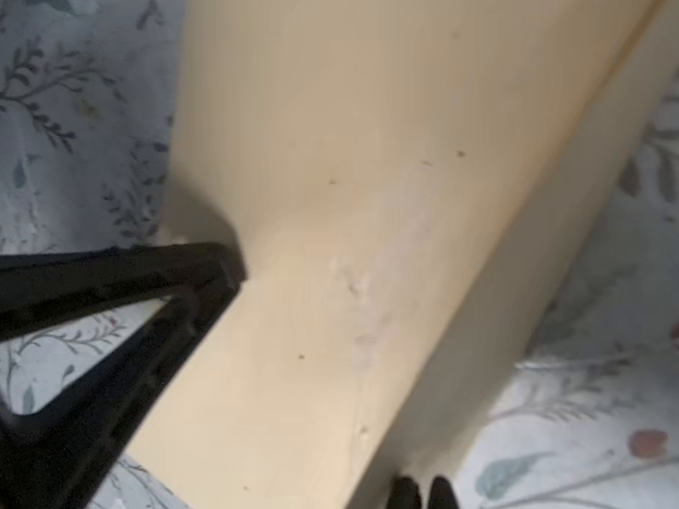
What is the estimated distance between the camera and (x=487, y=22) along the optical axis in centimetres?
9.0

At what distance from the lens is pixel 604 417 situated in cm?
10.2

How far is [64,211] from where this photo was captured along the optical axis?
0.658ft

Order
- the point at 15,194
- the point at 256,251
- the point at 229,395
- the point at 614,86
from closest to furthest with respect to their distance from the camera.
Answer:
the point at 614,86
the point at 256,251
the point at 229,395
the point at 15,194

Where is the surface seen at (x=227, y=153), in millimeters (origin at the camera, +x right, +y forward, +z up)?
(-29, 142, 26)

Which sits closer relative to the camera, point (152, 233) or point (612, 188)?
point (612, 188)

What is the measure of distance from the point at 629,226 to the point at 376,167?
0.055 meters

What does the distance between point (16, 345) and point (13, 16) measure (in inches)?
5.40

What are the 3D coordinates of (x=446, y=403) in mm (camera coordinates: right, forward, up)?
(26, 121, -33)

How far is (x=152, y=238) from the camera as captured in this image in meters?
0.175

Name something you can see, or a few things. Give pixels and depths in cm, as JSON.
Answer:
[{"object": "envelope", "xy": [391, 47], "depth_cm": 10.3}]

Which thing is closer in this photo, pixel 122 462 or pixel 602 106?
pixel 602 106

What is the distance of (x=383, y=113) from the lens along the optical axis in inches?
4.28

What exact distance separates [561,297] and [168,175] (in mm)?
117

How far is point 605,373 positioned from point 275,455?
10.6 cm

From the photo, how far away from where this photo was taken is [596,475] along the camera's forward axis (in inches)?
4.20

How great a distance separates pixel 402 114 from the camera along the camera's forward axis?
4.18 inches

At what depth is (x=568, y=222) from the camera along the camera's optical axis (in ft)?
0.306
